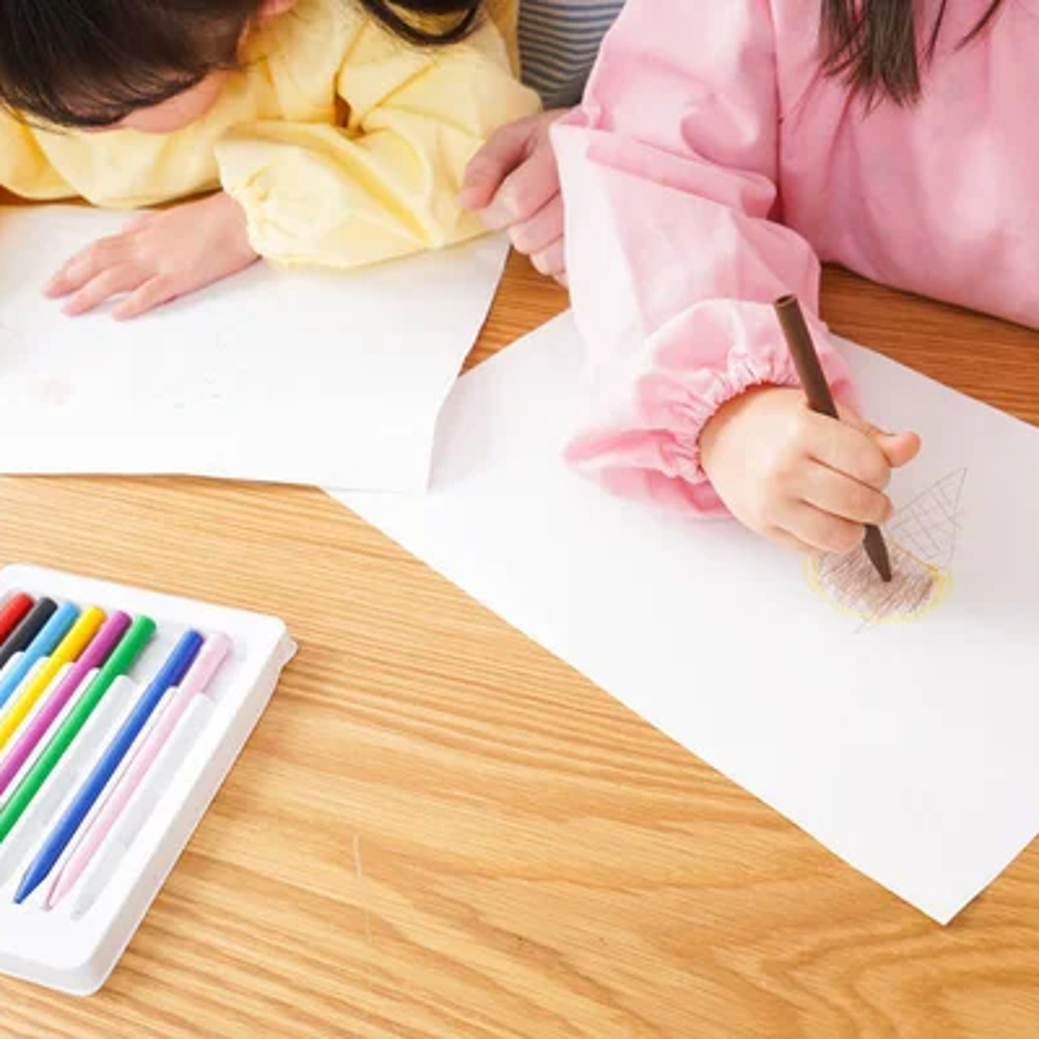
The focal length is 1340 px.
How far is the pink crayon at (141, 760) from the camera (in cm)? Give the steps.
Endpoints: (225, 635), (47, 910)
Physical size ≈ 11.9 cm
Size in pixels = √((225 − 47)² + (910 − 635)²) = 328 px
Distance = focal length × physical size / size in pixels = 1340 × 11.9 / 328 = 48.6 cm
